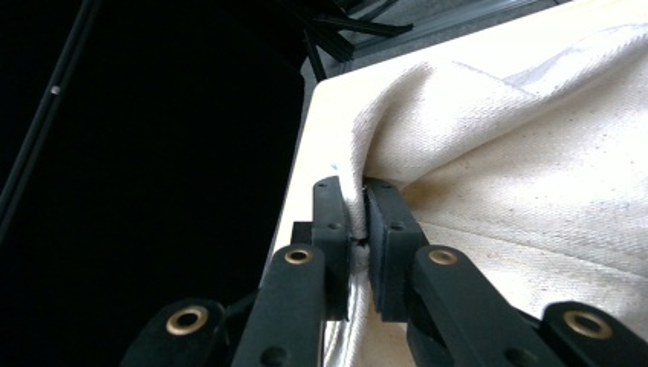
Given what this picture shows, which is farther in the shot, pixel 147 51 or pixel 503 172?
pixel 147 51

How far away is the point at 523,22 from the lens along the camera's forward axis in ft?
1.398

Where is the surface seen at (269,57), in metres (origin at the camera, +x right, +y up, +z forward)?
(-0.232, 0.544, 1.436)

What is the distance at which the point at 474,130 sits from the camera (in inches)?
4.69

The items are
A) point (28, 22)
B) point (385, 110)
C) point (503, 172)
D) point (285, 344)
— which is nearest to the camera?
point (285, 344)

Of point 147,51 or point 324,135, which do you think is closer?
point 324,135

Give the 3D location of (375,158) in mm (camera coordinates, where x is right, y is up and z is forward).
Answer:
(19, 9, 125)

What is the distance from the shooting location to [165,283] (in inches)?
43.53

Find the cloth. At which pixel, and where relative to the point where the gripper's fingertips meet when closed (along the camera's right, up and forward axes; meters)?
[535,153], offset (0.086, 0.020, 0.035)

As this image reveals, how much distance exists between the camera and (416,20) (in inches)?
53.56

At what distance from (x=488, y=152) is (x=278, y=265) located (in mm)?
123

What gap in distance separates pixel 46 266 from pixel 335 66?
1.355 metres

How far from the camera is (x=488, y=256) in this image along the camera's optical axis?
164 millimetres

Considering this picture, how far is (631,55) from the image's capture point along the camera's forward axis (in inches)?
4.54

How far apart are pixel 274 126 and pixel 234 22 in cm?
43.9

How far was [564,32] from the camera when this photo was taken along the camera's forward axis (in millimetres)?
386

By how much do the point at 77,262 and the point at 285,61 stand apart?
42.81 inches

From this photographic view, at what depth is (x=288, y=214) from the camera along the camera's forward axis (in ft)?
2.163
